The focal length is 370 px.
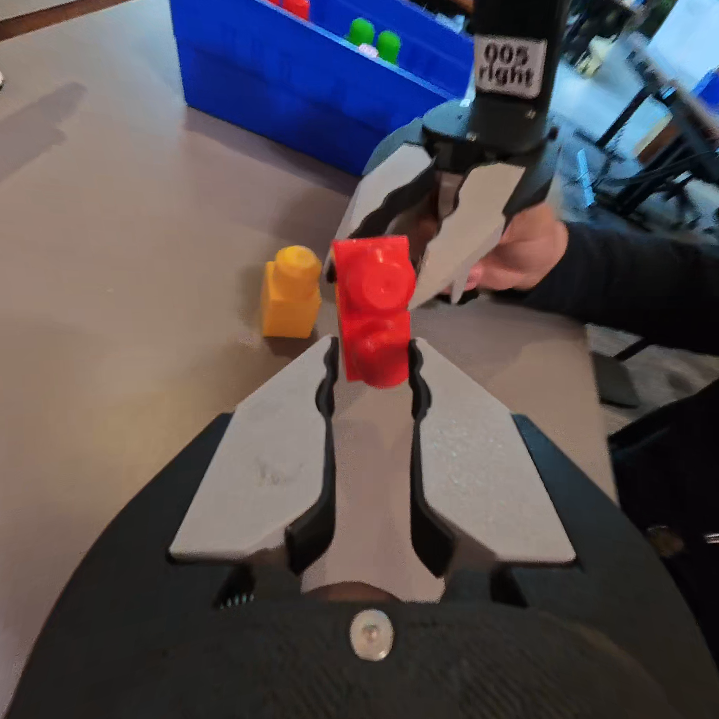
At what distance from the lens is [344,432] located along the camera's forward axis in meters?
0.233

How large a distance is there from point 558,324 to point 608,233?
3.58 inches

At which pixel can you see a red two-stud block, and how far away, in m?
[373,314], 0.155 m

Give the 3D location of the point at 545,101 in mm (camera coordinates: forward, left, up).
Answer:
(219, -109, 150)

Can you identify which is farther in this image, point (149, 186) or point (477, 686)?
point (149, 186)

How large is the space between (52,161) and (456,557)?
35.8 centimetres

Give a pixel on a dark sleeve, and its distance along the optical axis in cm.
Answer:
[652,295], 34.3 cm

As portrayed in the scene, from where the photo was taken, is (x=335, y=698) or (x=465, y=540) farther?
(x=465, y=540)

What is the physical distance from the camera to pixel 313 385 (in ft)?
0.343

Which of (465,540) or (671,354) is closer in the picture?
(465,540)

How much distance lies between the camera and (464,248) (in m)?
0.166

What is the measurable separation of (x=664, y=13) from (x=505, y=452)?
7.072 m

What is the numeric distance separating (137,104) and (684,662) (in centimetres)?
45.9

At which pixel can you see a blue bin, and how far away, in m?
(296, 69), 0.324 m

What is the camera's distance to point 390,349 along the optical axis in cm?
15.5

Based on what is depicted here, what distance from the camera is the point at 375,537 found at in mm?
204

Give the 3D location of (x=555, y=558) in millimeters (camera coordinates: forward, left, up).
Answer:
(60, -33, -33)

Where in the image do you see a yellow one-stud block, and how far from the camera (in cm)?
(292, 295), 22.6 cm

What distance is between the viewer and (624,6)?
4.257 metres

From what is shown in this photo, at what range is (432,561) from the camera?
7.3 cm

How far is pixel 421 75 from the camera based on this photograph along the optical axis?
0.481m
